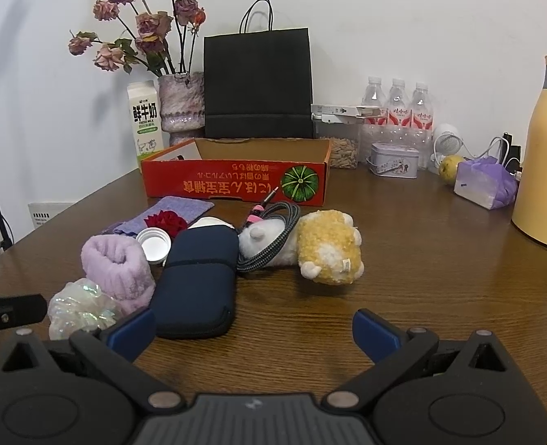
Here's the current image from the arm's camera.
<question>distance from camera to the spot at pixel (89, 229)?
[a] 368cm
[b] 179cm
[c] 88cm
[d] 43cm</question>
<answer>[d]</answer>
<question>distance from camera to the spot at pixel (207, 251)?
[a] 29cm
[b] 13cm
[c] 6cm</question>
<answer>[a]</answer>
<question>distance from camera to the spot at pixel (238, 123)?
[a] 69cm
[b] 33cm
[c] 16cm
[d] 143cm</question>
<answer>[a]</answer>
